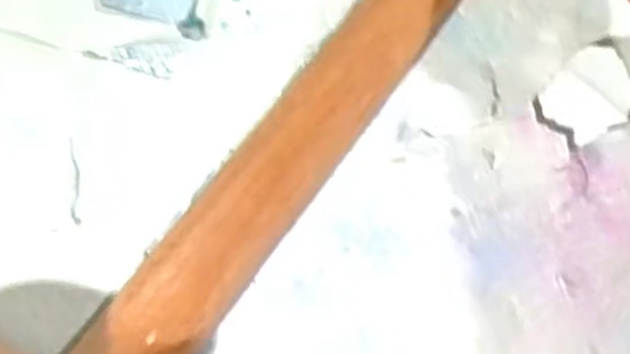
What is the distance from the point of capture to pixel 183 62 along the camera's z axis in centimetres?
38.7

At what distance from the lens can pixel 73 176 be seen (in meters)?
0.382

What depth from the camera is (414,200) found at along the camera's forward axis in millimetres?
389

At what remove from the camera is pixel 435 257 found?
388 millimetres

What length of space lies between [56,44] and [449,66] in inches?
6.94

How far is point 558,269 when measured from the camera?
0.387 metres

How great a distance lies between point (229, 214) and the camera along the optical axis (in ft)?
1.204

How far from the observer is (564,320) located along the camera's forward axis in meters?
0.386

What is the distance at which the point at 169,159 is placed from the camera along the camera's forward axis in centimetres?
38.7

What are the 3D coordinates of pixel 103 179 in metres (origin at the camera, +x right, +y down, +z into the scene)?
(-0.093, 0.001, 0.384)

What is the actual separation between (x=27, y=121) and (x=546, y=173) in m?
0.229

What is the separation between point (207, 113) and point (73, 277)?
0.093 meters

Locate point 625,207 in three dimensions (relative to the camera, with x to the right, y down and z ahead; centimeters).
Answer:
(13.6, 1.3, 39.1)

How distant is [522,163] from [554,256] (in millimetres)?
43

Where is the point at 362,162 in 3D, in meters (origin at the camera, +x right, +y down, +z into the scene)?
(0.021, -0.007, 0.390)

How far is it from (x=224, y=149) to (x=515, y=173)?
12.9 centimetres

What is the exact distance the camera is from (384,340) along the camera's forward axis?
0.387 m
